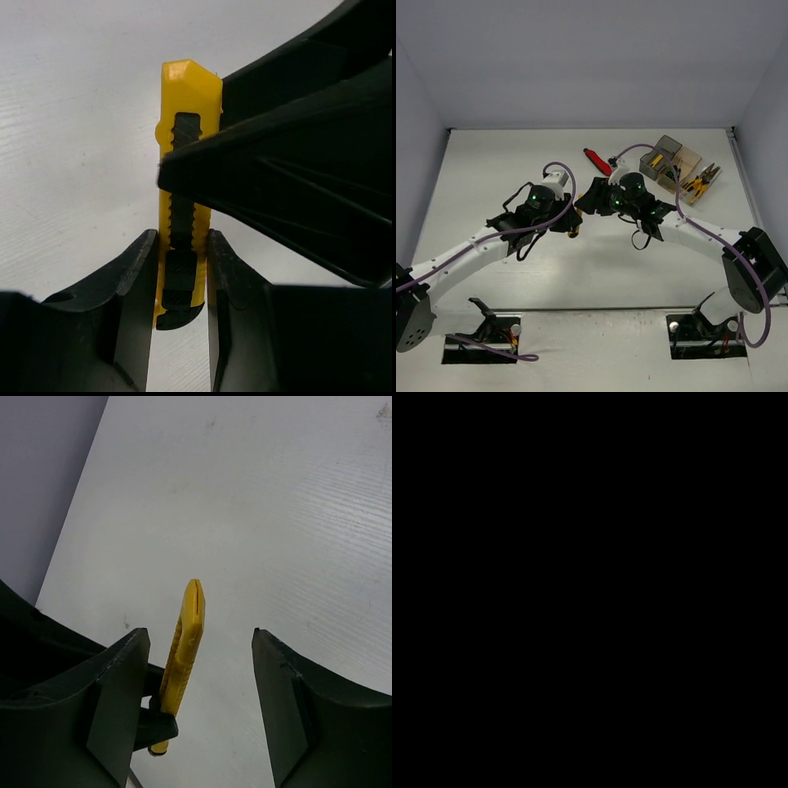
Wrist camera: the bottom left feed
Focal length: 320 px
From the viewpoint of this photo, the point at column 275, row 539 is 12 inches away.
Compared with the knife at column 185, row 633, the point at column 32, row 424 is farther from the lens by 16 inches.
The point at column 241, row 559 appears at a camera distance of 13 inches.
